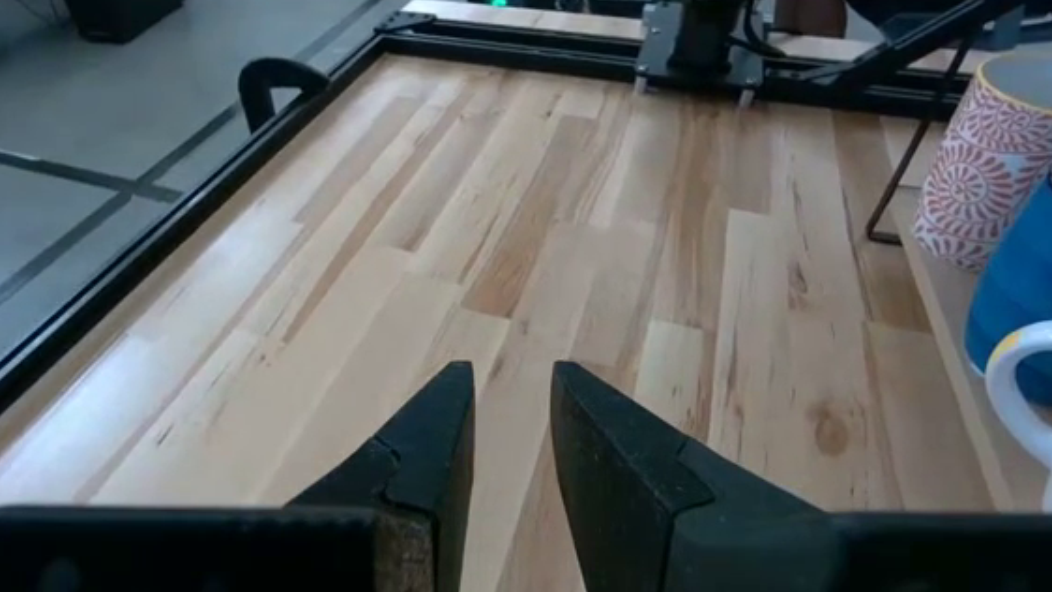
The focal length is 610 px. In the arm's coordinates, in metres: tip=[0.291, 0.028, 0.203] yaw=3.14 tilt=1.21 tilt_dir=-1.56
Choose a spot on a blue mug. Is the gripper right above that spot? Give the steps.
Blue mug: pixel (1015, 300)
Spot straight below the gripper: below the image
Offset right in the image ~ 0.253 m
Offset up in the image ~ 0.144 m
Image right, in the arm's axes = (cos(yaw), sin(yaw)) = (cos(3.14), sin(3.14)) = (-1.000, 0.002)
Image up, in the arm's axes = (-sin(yaw), cos(yaw)) = (-0.002, -1.000)
Move = offset right * image right + offset up * image up = 0.253 * (-1.000, 0.002) + 0.144 * (-0.002, -1.000) = (-0.253, -0.143) m
New position = tip + move = (0.291, 0.028) + (-0.253, -0.143) = (0.038, -0.115) m
Distance to move = sqrt((-0.253)**2 + (-0.143)**2) = 0.291 m
Lined up (within 0.02 m)? 0.291 >= 0.02, so no
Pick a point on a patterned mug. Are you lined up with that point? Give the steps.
Patterned mug: pixel (998, 148)
Spot straight below the gripper: below the image
Offset right in the image ~ 0.274 m
Offset up in the image ~ 0.220 m
Image right, in the arm's axes = (cos(yaw), sin(yaw)) = (cos(3.14), sin(3.14)) = (-1.000, 0.002)
Image up, in the arm's axes = (-sin(yaw), cos(yaw)) = (-0.002, -1.000)
Move = offset right * image right + offset up * image up = 0.274 * (-1.000, 0.002) + 0.220 * (-0.002, -1.000) = (-0.274, -0.219) m
New position = tip + move = (0.291, 0.028) + (-0.274, -0.219) = (0.017, -0.191) m
Distance to move = sqrt((-0.274)**2 + (-0.219)**2) = 0.351 m
Lined up (within 0.02 m)? 0.351 >= 0.02, so no
